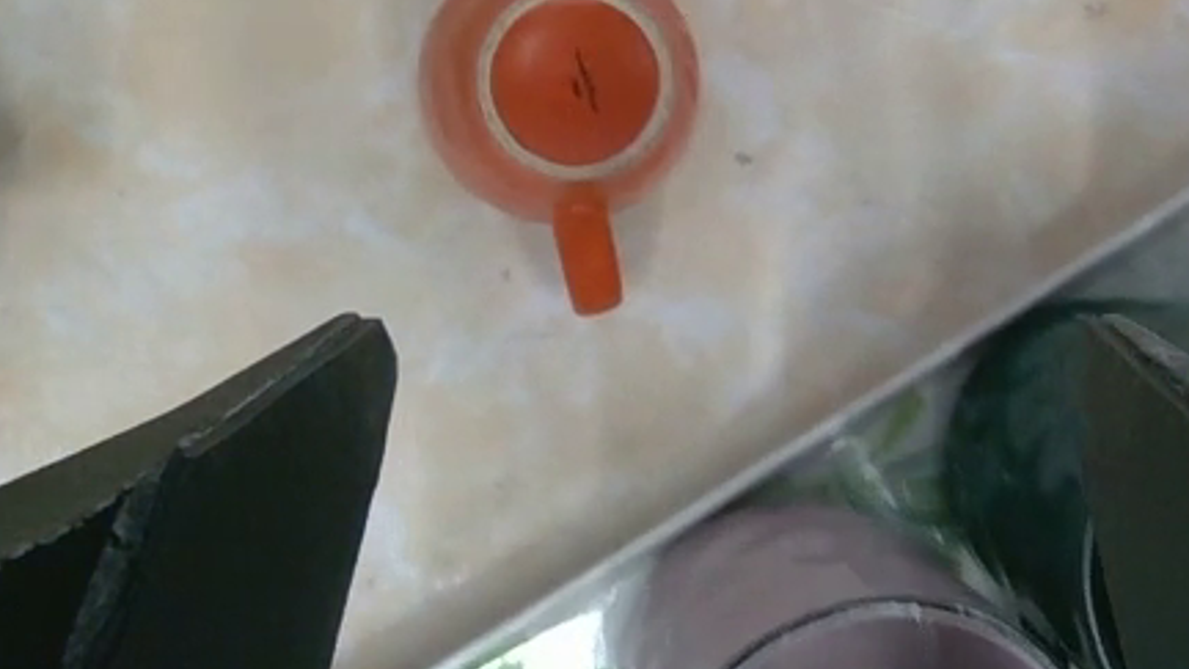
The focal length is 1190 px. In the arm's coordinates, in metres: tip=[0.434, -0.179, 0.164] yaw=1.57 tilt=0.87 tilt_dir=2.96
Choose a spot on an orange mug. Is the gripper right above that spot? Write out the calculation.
Orange mug: at (557, 42)
Spot straight below the gripper: (618, 271)
Offset right in the image ≈ -0.015 m
Offset up in the image ≈ 0.047 m
Image right, in the arm's axes = (cos(yaw), sin(yaw)) = (cos(1.57), sin(1.57)) = (0.001, 1.000)
Image up, in the arm's axes = (-sin(yaw), cos(yaw)) = (-1.000, 0.001)
Move = offset right · image right + offset up · image up = -0.015 · (0.001, 1.000) + 0.047 · (-1.000, 0.001) = (-0.047, -0.015) m
Goal = tip + move = (0.434, -0.179) + (-0.047, -0.015) = (0.387, -0.194) m
Length of the move = √((-0.047)² + (-0.015)²) = 0.049 m
Lined up (within 0.02 m)? 0.049 ≥ 0.02, so no
